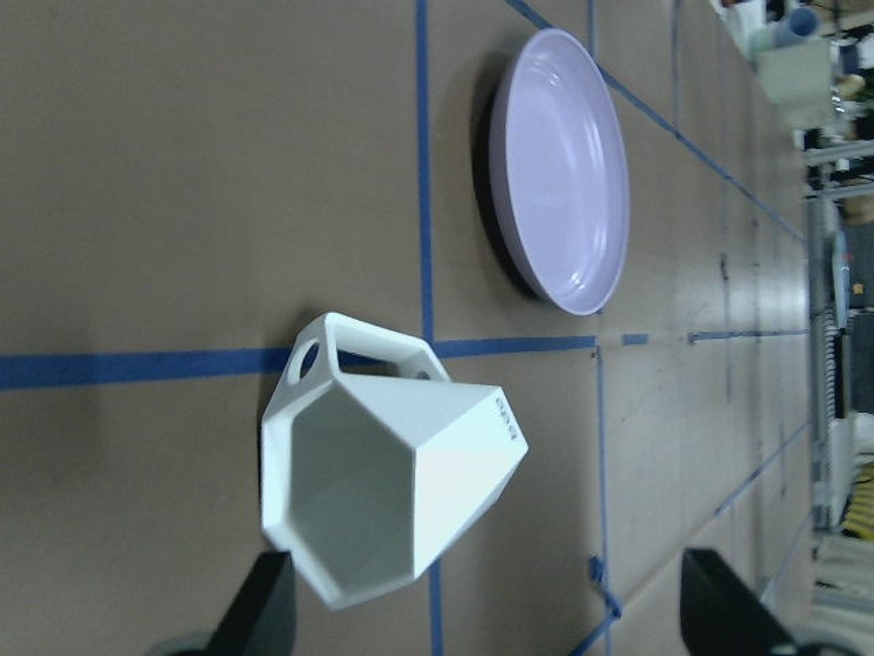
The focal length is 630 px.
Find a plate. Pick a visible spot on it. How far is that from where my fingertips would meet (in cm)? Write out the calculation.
Where the fingertips would meet: pixel (489, 557), depth ≈ 16.0 cm
Plate: pixel (556, 151), depth ≈ 47.1 cm
Ahead = object depth − fingertip depth = 47.1 − 16.0 = 31.1 cm
Right of the fingertips ≈ 7.3 cm
Down from the fingertips ≈ -19.0 cm
Total distance = √(ahead² + right² + down²) = √(31.1² + 7.3² + (-19.0)²) = 37.2 cm
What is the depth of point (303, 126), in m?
0.280
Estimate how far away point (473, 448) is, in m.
0.251
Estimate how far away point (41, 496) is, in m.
0.190
